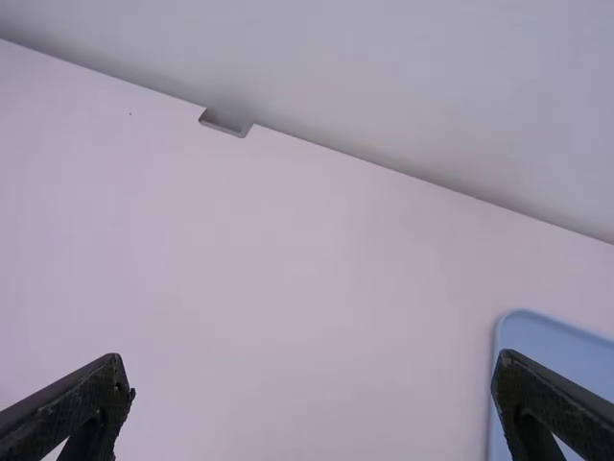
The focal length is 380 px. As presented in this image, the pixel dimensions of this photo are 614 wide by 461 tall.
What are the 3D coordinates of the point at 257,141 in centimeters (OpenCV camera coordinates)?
(-6.3, -11.7, 47.1)

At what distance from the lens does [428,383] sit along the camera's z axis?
33.7 cm

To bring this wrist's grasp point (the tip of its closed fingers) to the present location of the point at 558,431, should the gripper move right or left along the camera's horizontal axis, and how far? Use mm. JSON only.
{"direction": "right", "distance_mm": 47}

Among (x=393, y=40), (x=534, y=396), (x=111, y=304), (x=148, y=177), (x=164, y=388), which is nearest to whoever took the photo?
(x=534, y=396)

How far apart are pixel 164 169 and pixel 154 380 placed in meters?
0.231

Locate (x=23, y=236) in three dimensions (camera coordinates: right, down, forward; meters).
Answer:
(-0.274, 0.002, 0.358)

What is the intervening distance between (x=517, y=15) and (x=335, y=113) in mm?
209

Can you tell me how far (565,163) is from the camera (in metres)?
0.419

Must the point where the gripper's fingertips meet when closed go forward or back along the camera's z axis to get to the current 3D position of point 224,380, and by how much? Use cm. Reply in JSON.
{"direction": "forward", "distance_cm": 22.0}

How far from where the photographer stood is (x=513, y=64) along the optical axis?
35.7 cm

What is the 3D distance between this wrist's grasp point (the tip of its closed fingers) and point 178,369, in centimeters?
25.8

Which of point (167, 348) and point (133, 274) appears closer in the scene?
point (167, 348)

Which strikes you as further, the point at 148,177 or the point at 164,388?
the point at 148,177

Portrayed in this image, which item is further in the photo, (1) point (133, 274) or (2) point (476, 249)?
(2) point (476, 249)

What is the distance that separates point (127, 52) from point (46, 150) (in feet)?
0.570

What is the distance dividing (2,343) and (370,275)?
0.330 m

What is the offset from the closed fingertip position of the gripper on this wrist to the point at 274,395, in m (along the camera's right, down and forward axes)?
(-0.029, 0.099, 0.220)

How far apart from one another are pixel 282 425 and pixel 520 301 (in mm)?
278

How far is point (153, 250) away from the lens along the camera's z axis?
0.370 m

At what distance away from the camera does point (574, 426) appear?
0.066 meters

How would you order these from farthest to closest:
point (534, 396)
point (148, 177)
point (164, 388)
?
1. point (148, 177)
2. point (164, 388)
3. point (534, 396)

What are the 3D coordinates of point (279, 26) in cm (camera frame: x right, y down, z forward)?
(-3.1, -22.3, 40.1)

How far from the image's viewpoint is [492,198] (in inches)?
19.25

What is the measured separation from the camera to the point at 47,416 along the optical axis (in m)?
0.067

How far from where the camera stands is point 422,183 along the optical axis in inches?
18.55

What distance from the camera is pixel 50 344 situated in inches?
12.23

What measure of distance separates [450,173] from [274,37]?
267 millimetres
